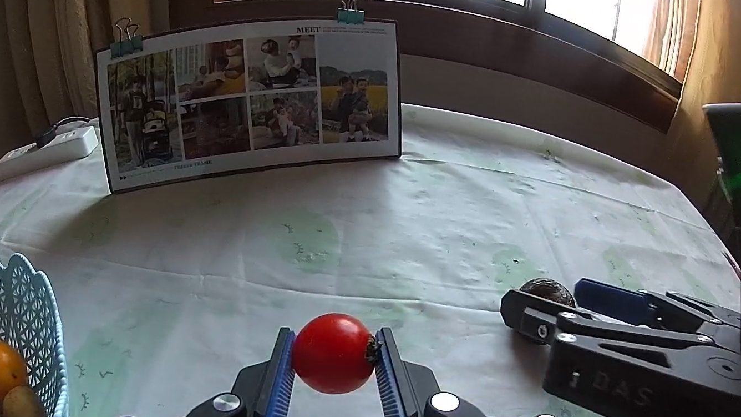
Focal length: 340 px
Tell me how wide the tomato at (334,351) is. Approximately 2.7 centimetres.
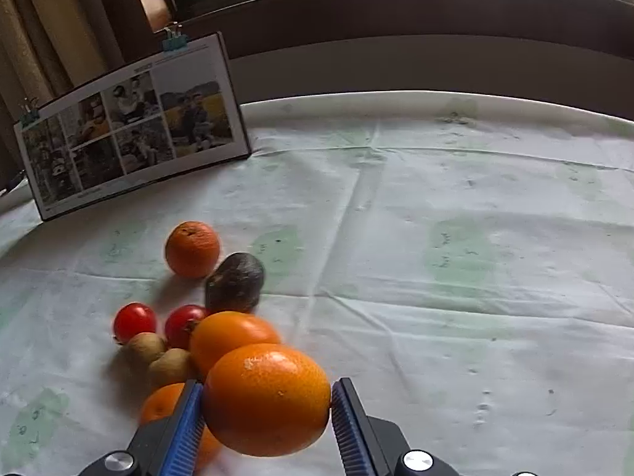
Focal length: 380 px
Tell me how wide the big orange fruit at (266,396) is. Approximately 3.8 centimetres.
